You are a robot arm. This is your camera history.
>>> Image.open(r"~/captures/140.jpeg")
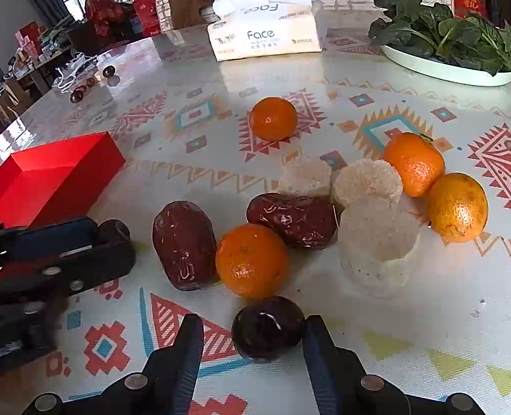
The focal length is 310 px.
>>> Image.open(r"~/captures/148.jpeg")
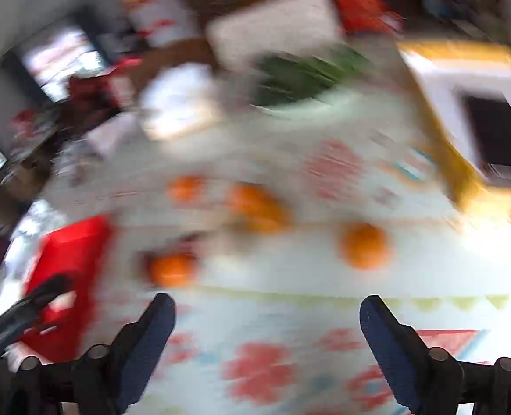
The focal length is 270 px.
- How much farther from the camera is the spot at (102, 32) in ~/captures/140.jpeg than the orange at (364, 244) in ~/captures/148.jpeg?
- 268.0 centimeters.
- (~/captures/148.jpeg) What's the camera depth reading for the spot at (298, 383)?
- 16.0 centimeters.
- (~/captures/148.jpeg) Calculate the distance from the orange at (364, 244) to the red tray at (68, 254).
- 48.0 centimeters.
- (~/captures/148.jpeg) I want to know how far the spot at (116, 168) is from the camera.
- 54.1 centimeters.
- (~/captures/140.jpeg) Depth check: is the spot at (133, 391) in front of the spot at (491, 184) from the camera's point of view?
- Yes.
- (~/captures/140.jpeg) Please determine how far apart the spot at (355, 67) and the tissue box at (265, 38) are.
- 11.8 centimeters.
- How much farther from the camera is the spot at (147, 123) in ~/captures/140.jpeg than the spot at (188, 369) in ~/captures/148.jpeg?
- 11.3 centimeters.
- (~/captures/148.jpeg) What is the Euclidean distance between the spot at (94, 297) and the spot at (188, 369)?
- 19.4 centimeters.
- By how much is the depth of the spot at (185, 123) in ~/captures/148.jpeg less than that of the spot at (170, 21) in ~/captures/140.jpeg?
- 41.8 centimeters.
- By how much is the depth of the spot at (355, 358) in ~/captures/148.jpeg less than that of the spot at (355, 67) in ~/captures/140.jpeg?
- 13.4 centimeters.
